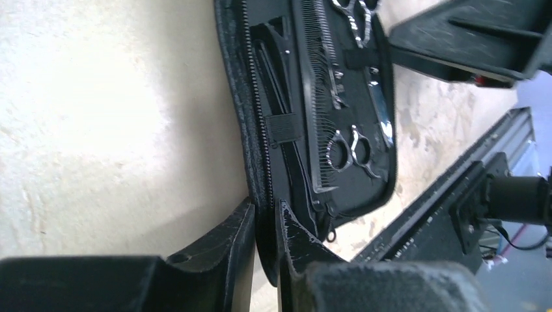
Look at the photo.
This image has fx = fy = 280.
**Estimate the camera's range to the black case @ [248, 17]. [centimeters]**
17.5 centimeters

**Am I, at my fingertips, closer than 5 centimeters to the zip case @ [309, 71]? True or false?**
false

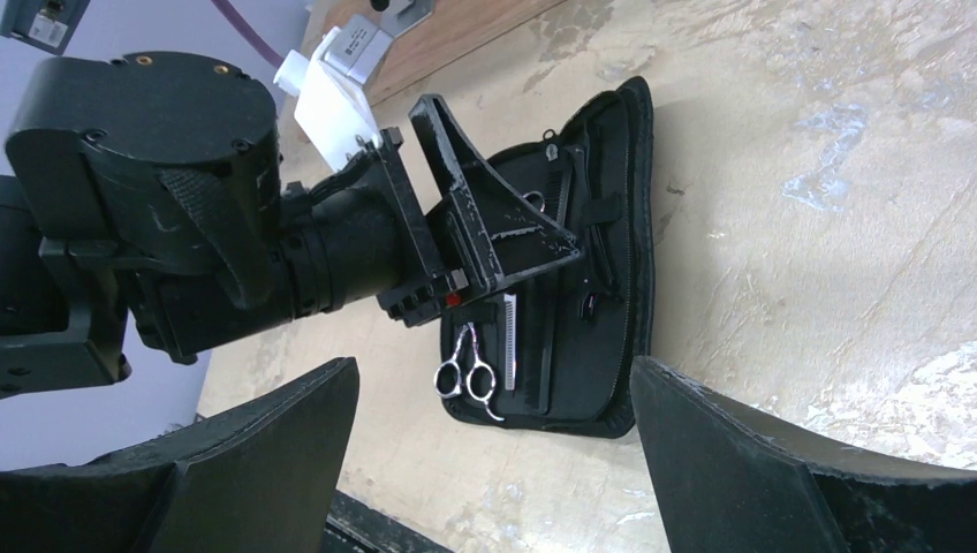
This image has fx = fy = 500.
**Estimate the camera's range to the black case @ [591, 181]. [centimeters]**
30.4 centimeters

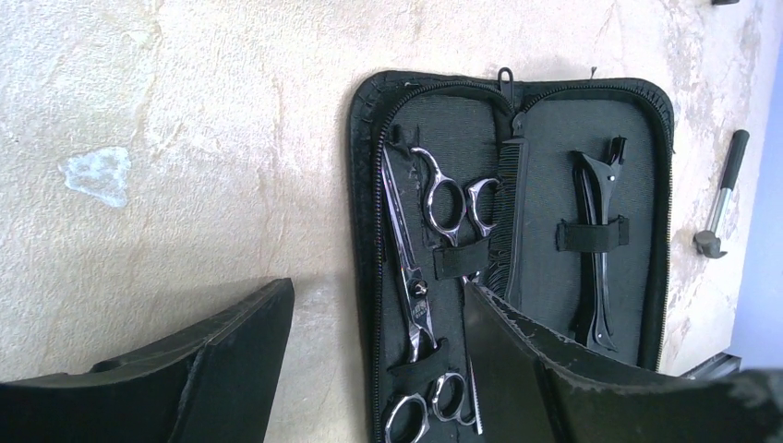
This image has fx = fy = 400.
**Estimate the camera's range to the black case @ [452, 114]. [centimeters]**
18.5 centimeters

